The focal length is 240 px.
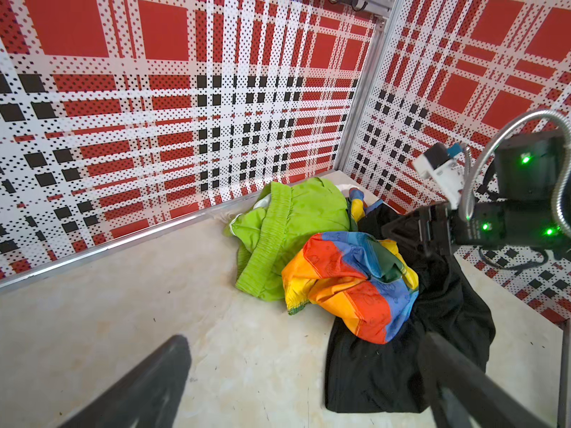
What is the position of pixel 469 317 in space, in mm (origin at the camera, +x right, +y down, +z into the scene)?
(343, 181, 423)

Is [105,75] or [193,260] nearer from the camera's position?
[105,75]

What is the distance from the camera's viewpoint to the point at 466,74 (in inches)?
21.53

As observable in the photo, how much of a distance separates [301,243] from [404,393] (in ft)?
0.914

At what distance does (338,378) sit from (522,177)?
0.349 meters

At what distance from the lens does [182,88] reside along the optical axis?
45.1 cm

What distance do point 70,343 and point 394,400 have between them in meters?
0.484

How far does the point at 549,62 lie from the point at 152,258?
872mm

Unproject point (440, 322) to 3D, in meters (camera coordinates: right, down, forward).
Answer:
(0.285, 0.186, 0.419)

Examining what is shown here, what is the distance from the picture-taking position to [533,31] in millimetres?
445

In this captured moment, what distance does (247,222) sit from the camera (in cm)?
49.8

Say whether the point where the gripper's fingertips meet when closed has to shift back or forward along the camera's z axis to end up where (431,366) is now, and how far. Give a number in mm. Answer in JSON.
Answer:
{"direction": "back", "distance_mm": 17}

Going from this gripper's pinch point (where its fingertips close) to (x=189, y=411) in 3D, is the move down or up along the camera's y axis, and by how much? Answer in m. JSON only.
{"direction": "down", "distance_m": 0.194}

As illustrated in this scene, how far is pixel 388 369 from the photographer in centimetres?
38.8

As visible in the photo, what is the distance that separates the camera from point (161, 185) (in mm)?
545

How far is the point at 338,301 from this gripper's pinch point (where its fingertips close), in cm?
30.2

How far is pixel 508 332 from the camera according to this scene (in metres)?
0.483

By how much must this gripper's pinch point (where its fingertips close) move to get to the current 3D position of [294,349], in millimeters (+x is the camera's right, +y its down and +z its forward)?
(10, 161, 307)

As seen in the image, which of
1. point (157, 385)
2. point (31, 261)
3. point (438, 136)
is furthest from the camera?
point (438, 136)

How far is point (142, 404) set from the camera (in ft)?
0.259

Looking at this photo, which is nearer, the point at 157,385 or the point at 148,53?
the point at 157,385

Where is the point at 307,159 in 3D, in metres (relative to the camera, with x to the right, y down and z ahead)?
(0.076, -0.169, 0.800)

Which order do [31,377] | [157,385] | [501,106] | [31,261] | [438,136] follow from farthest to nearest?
1. [438,136]
2. [501,106]
3. [31,261]
4. [31,377]
5. [157,385]

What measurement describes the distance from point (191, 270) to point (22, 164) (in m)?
0.282

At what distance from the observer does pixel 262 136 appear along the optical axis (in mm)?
639

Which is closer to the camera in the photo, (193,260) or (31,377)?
(31,377)

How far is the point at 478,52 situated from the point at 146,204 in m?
0.820
